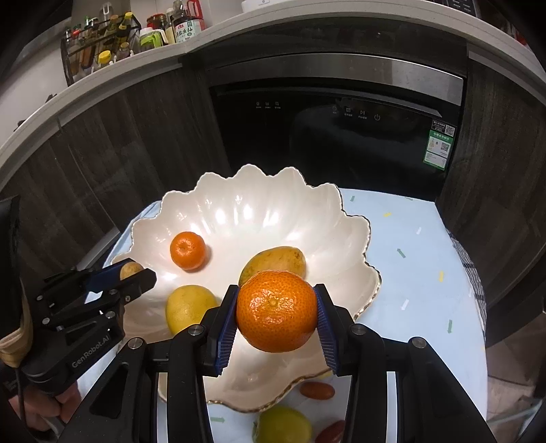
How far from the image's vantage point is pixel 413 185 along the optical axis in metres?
0.338

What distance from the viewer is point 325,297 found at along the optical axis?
3.91 inches

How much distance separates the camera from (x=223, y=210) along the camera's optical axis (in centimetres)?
28.5

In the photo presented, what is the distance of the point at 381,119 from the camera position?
293mm

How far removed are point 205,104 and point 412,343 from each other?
66.7 centimetres

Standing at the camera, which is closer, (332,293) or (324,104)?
(332,293)

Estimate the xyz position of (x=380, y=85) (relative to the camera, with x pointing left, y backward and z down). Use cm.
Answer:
(-17.2, -25.1, -24.6)

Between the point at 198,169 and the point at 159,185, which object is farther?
the point at 198,169

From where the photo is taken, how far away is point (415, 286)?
0.652 ft

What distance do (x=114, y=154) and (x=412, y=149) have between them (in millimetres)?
640

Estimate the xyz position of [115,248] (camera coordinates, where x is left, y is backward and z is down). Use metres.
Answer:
(0.287, -0.296, 0.025)

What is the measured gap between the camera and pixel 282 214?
0.271 metres

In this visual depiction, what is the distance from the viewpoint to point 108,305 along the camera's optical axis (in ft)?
0.333

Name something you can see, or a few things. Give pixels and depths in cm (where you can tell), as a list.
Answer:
- mandarin [275,320]: 8.9 cm
- white countertop [341,8]

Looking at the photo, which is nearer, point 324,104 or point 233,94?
point 324,104

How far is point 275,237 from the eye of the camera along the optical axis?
0.891 feet

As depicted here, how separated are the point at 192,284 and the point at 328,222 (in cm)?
17.8

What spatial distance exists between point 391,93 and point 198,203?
1.164 feet
